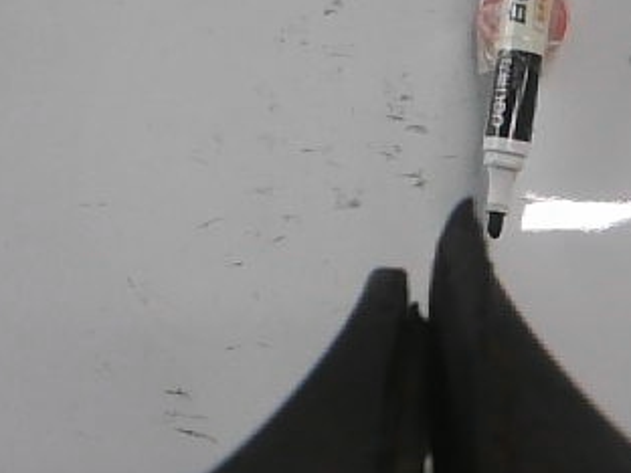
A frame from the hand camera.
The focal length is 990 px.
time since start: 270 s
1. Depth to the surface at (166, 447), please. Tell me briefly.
It's 334 millimetres away.
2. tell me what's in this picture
a dark gripper reaches over a scuffed, pale surface with a black and white marker, its cap off, and something reddish and shiny beside it near the top.
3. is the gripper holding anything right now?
it doesn't look like it's gripping anything, though its tip appears right by something on the surface.
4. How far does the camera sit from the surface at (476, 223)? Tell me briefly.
I'd estimate 323 millimetres.
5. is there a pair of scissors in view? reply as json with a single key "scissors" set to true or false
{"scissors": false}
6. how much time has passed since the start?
270 seconds
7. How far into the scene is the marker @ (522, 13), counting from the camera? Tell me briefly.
Maybe 299 millimetres.
